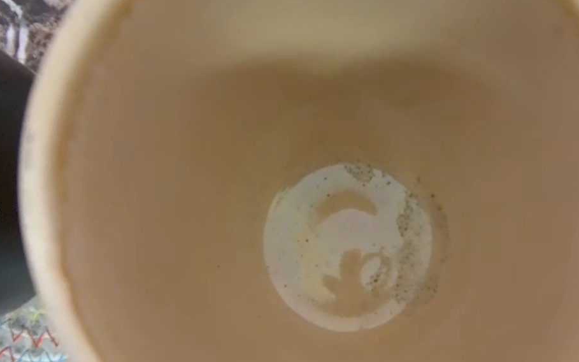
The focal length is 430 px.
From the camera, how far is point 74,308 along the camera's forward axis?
59 mm

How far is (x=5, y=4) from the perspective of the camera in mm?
190

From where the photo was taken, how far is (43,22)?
18.6 centimetres

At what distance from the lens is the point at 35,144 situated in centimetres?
6.3
